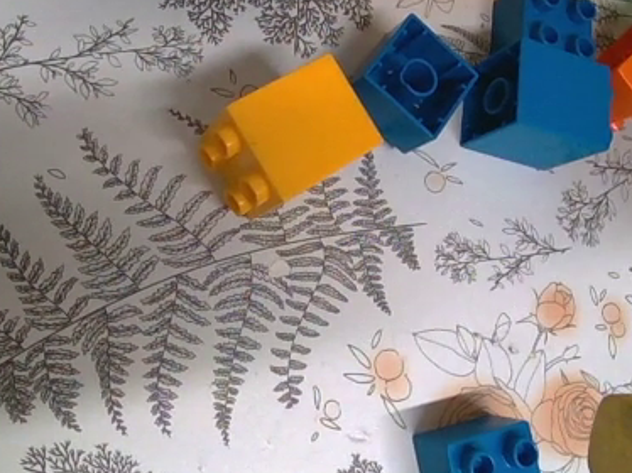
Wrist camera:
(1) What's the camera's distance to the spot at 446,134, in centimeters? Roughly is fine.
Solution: The spot at 446,134 sits about 25 centimeters away.
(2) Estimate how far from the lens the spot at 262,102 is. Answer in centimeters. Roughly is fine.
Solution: Roughly 18 centimeters.
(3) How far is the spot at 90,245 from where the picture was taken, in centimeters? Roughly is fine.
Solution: The depth is 19 centimeters.
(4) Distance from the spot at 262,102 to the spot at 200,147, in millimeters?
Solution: That's roughly 29 millimeters.
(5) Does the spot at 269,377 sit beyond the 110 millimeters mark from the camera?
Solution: Yep
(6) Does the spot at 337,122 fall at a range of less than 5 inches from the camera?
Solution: Nope
